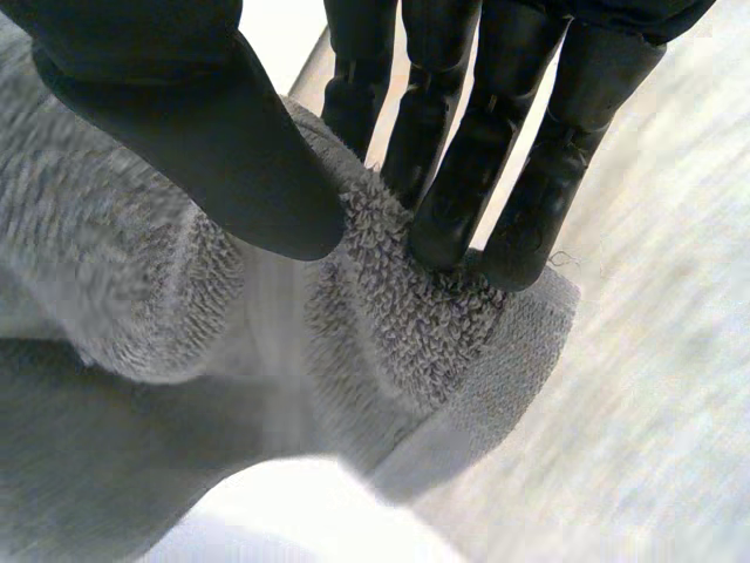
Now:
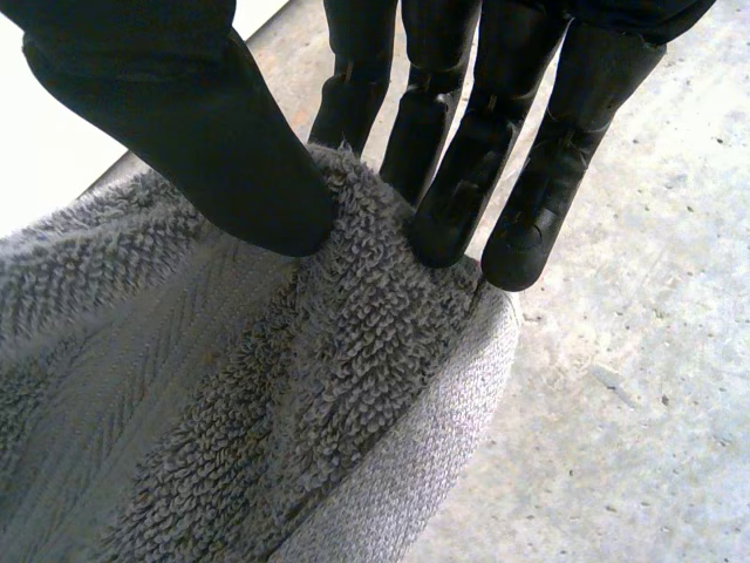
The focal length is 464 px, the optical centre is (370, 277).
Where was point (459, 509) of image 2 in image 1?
[739, 431]
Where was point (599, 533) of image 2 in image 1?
out of view
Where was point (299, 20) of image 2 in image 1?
out of view
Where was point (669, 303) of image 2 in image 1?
out of view
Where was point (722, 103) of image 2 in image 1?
out of view
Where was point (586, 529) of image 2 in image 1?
out of view
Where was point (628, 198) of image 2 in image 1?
out of view
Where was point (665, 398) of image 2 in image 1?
out of view
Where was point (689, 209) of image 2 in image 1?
out of view
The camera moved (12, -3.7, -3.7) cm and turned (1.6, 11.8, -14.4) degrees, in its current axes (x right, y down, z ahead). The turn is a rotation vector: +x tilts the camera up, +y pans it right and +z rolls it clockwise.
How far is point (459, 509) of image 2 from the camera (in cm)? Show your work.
Match in image 1: (739, 431)
Lens distortion: small
Corrected for the turn = (739, 431) rotated by (-1.6, -11.8, 14.4) degrees = (564, 493)
Parallax in x = 564 − 459 = 105 px
Pixels from centre = 564 − 370 = 194 px
Depth = (focal length × move right − pixels from centre × move ahead) / parallax = (464 × 12 − 194 × (-3.7)) / 105 = (5568 − (-717.8)) / 105 = 6285.8 / 105 = 59.9 cm
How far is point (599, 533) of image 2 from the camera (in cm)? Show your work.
Match in image 1: out of view, so can't triangulate
Depth ≈ 55.3 cm
